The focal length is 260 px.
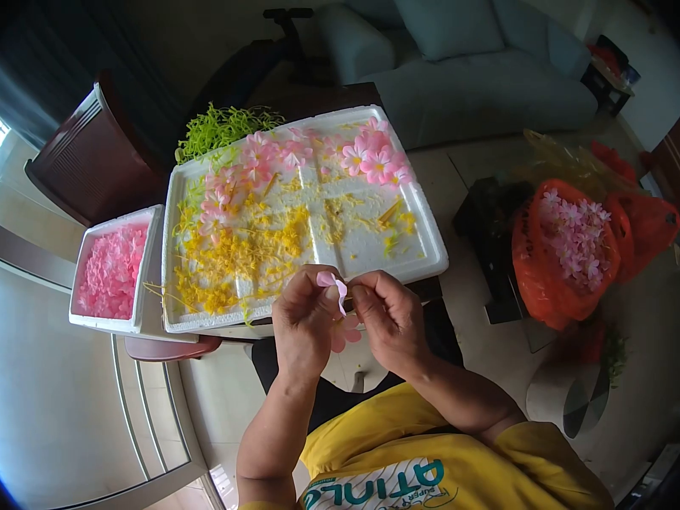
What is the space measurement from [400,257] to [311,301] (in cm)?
13.8

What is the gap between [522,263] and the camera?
1.650 ft

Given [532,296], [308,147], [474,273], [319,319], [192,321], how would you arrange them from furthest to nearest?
[474,273], [532,296], [308,147], [192,321], [319,319]

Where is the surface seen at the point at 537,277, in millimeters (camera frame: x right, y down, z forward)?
(439, 50, 461)

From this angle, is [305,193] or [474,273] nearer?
[305,193]

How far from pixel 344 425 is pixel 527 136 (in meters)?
1.07

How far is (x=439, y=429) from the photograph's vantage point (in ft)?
0.96

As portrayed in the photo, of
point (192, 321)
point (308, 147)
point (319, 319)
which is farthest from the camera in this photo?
point (308, 147)

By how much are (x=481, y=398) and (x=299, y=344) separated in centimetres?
23.2

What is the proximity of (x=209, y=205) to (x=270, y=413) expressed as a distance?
30.6 centimetres

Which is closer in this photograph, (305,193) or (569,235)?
(305,193)

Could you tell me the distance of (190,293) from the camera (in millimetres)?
330

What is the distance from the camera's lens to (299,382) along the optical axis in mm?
223

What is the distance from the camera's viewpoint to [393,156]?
35.7 cm

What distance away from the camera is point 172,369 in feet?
3.19

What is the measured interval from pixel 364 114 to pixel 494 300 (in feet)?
2.95

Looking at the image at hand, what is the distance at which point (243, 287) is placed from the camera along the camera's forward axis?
0.33 m

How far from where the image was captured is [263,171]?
0.39m

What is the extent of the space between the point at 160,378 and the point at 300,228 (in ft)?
3.73

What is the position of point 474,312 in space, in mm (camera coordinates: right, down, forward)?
(578, 246, 1005)

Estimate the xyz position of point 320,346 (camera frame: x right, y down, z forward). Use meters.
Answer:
(-0.016, 0.079, 0.217)

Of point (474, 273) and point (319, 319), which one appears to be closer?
point (319, 319)

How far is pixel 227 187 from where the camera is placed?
38.1 centimetres
